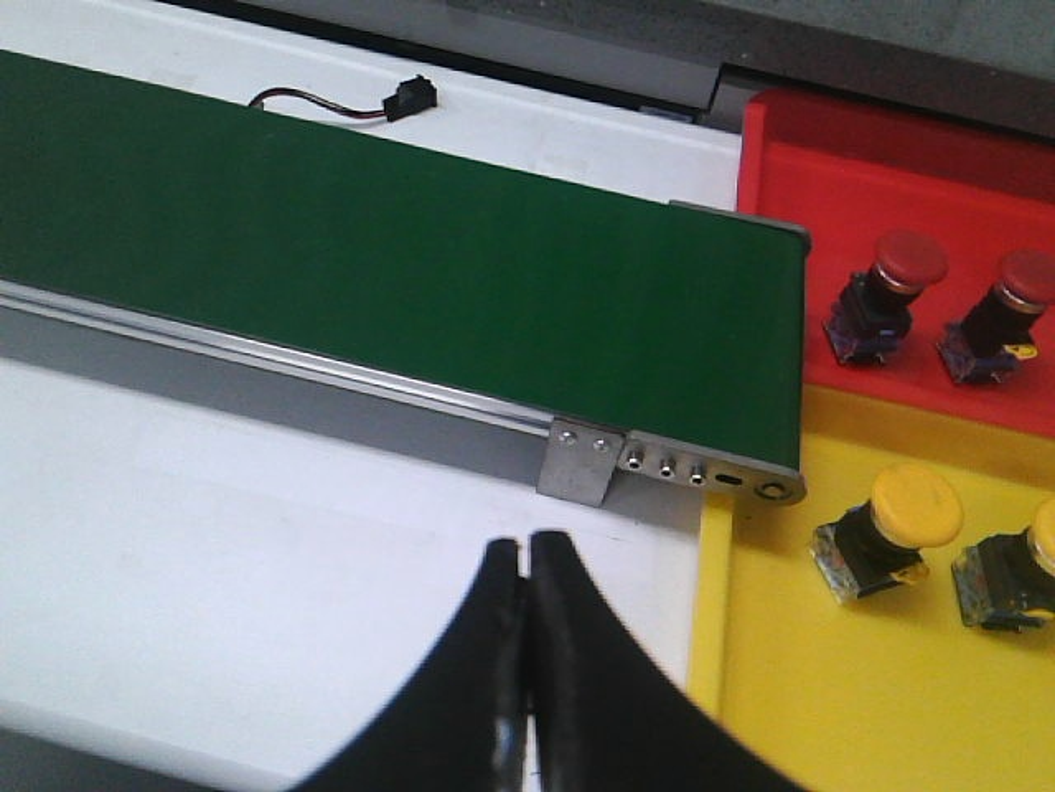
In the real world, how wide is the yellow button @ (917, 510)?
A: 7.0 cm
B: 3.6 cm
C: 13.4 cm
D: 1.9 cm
B: 3.6 cm

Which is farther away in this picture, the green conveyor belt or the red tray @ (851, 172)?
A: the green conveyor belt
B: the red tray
B: the red tray

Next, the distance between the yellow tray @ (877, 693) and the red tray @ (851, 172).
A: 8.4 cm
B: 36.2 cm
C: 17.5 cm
B: 36.2 cm

